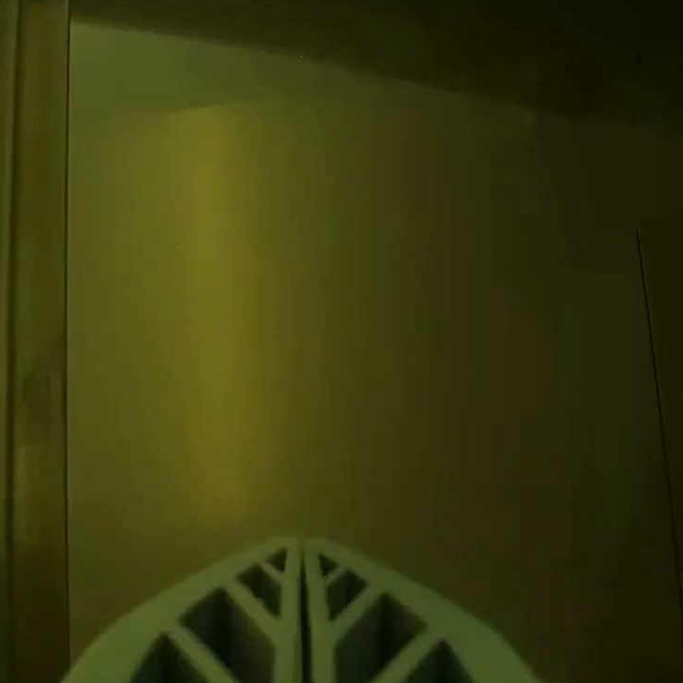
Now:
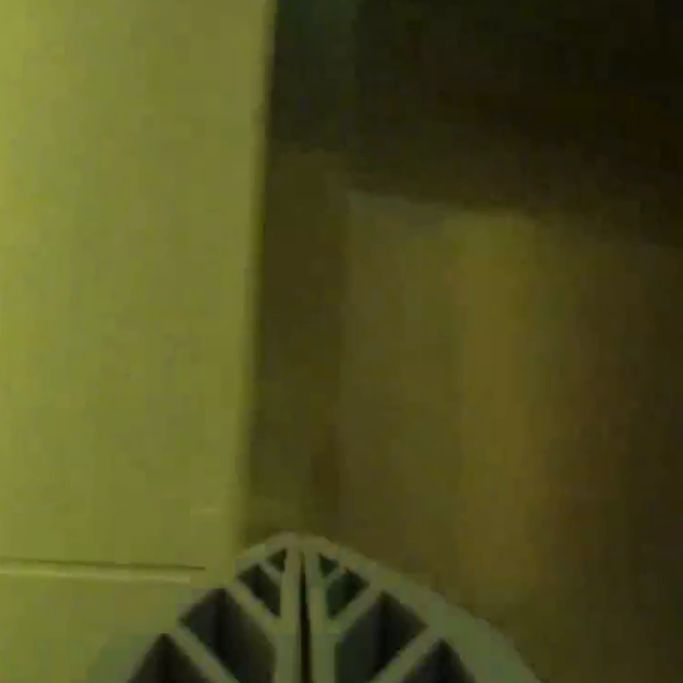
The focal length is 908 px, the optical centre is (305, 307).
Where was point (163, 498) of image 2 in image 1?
out of view
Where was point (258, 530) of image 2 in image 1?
out of view
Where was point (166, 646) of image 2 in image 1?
on the gripper
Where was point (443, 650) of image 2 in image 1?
on the gripper
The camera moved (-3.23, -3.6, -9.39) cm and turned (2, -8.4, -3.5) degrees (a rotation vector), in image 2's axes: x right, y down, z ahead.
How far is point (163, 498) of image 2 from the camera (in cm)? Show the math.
Same point in image 1: out of view, so can't triangulate
Depth by eye ≈ 26.7 cm
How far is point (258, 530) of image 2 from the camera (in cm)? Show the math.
Same point in image 1: out of view, so can't triangulate
Depth by eye ≈ 27.1 cm
